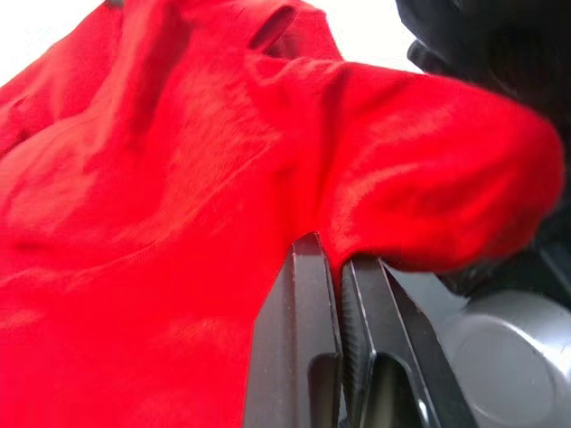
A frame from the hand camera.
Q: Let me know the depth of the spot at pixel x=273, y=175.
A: About 0.108 m
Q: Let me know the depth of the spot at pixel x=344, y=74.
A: About 0.100 m
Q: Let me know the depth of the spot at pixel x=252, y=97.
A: About 0.122 m
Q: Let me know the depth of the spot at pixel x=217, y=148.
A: About 0.124 m
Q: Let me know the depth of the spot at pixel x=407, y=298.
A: About 0.070 m
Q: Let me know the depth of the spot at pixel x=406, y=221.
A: About 0.081 m
